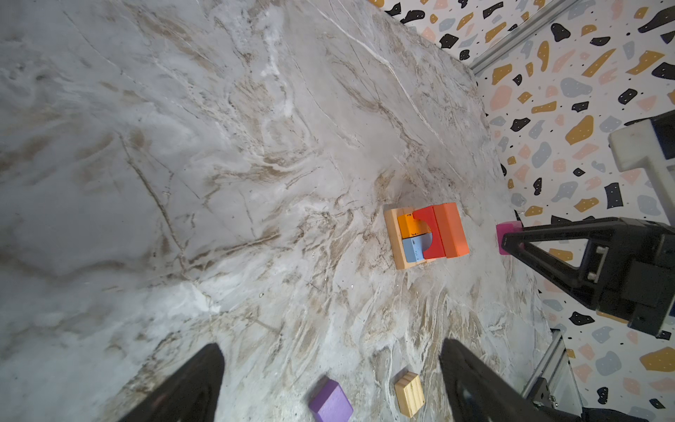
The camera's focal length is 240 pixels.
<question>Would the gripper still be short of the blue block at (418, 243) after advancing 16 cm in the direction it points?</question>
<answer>Yes.</answer>
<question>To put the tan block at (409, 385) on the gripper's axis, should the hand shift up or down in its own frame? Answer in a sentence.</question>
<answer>For pointing at the tan block at (409, 385), the required vertical shift in the tool frame is down.</answer>
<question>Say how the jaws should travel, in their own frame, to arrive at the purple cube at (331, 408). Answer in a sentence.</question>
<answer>Measured from the fingertips in the gripper frame, the purple cube at (331, 408) lies 0.1 cm left, 14.3 cm down and 5.7 cm forward.</answer>
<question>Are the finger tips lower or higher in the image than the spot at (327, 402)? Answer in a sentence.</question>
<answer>The finger tips are higher in the image.</answer>
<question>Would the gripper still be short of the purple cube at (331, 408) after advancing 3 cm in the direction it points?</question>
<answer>Yes.</answer>
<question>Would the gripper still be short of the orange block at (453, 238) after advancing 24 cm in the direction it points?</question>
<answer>No.</answer>
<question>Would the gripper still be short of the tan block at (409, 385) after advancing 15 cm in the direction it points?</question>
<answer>No.</answer>
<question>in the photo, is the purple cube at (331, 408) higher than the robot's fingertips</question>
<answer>No.</answer>
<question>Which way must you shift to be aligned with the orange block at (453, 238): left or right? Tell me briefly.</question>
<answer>Right!</answer>
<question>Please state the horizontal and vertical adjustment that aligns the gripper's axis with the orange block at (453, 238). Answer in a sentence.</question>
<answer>The gripper should go 14.0 cm right and 5.2 cm down.</answer>
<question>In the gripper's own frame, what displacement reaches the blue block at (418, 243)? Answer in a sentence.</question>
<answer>The TCP reaches the blue block at (418, 243) after a tool-frame translation of 11.0 cm right, 7.4 cm down and 19.7 cm forward.</answer>
